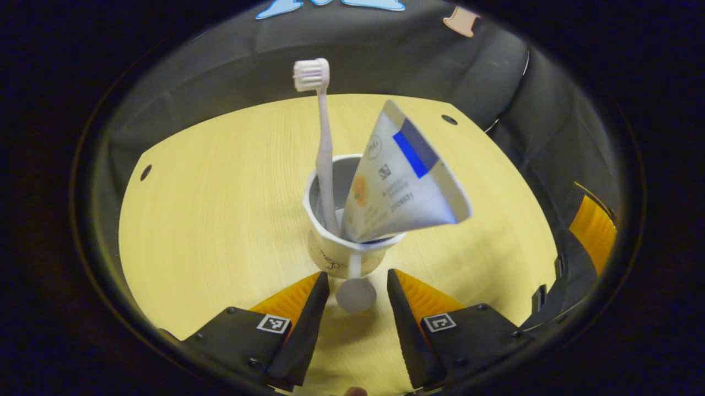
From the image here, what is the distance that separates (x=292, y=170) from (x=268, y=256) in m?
0.148

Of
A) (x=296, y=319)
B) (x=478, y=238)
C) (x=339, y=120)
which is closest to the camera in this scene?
(x=296, y=319)

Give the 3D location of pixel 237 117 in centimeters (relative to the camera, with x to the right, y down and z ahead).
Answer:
(-29.0, -24.1, 32.3)

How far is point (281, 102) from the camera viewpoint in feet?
1.205

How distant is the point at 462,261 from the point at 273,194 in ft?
0.997

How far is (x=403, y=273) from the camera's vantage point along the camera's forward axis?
0.430 feet

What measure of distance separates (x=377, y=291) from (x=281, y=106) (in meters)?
0.475

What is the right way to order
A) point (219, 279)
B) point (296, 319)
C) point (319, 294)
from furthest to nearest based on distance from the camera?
point (219, 279) > point (319, 294) > point (296, 319)

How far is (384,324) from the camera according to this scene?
16.5cm

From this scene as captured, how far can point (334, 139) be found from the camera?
30.5cm

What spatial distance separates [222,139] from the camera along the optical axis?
0.279 m

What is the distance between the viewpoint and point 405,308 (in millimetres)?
80

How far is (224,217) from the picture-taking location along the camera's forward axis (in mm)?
207

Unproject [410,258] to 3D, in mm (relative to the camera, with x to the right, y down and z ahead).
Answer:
(76, 84, 215)

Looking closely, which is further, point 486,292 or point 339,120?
point 339,120

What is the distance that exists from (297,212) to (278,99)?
38.6cm

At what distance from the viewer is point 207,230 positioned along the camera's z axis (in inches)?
7.54

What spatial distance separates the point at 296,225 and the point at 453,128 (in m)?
0.476

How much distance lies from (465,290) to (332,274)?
202 mm

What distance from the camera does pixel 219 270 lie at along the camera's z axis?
0.558 feet

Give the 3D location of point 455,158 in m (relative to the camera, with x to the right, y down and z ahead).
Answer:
(0.222, -0.108, 0.325)

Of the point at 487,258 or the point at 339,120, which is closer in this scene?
the point at 487,258
